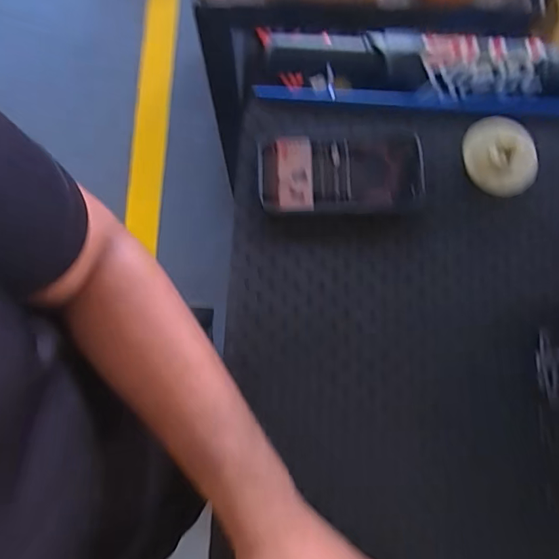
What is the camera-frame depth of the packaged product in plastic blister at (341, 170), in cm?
41.9
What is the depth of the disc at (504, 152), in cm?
41.4
